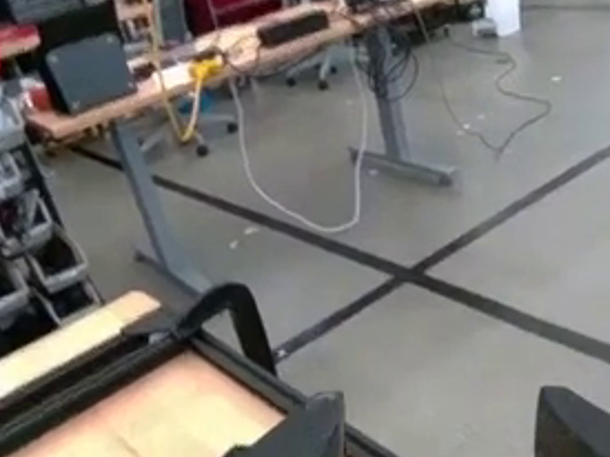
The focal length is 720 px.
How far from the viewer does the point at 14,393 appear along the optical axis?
0.75m

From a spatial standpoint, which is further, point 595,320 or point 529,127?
point 529,127

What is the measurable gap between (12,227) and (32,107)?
390mm

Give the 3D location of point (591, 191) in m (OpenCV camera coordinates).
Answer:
(1.117, -0.143, 2.735)

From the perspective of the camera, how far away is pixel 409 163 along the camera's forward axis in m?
3.22

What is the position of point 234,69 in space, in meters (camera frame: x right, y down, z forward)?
(-0.222, -0.507, 2.402)

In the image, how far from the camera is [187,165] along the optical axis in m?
4.16

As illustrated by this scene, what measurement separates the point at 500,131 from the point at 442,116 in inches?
17.55

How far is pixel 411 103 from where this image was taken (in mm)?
4162

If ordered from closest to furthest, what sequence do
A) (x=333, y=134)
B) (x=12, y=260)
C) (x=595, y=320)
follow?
(x=595, y=320)
(x=12, y=260)
(x=333, y=134)

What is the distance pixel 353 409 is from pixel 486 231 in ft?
3.35

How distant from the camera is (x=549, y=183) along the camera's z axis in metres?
2.89

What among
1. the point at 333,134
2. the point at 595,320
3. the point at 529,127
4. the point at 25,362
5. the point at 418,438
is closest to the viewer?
the point at 25,362

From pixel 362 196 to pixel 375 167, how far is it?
29.5 centimetres

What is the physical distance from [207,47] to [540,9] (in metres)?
3.58

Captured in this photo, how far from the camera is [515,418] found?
5.710ft

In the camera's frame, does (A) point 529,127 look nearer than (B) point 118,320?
No

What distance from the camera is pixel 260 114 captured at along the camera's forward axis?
15.528 ft

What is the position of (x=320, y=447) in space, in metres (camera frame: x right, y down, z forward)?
(0.002, 0.025, 0.081)

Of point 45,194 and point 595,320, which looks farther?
point 45,194

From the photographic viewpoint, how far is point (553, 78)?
4016 millimetres

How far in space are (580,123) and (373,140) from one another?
3.315 ft

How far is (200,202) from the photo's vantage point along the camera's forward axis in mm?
3588
